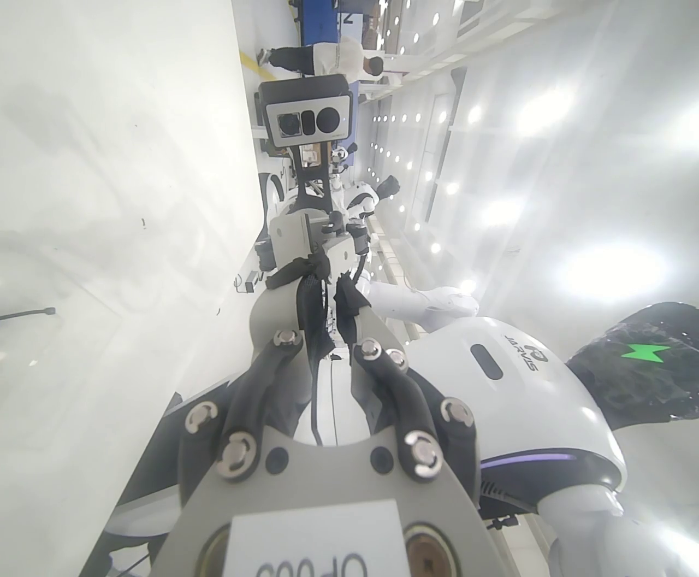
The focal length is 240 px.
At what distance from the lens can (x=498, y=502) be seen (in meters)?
0.438

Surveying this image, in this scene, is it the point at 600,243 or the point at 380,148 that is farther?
the point at 380,148

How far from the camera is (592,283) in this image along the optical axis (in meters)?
3.230

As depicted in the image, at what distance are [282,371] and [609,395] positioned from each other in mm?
616

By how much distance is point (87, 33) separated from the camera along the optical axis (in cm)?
21.4

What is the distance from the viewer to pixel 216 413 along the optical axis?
71mm

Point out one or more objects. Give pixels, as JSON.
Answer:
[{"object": "zip tie", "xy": [314, 382]}]

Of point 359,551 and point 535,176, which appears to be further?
point 535,176

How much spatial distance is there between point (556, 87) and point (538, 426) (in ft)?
17.184

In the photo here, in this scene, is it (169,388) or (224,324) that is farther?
(224,324)

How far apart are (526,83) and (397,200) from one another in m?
3.164

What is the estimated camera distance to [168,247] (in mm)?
320

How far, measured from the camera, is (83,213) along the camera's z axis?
0.690ft

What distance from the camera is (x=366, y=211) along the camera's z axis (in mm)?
2431

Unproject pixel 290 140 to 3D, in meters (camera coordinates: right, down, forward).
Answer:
(-0.036, -0.115, 0.191)

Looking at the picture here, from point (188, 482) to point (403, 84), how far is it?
772.4cm

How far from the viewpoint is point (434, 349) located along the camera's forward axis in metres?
0.459

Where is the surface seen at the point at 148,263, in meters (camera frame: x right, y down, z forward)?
(-0.220, -0.027, 0.285)
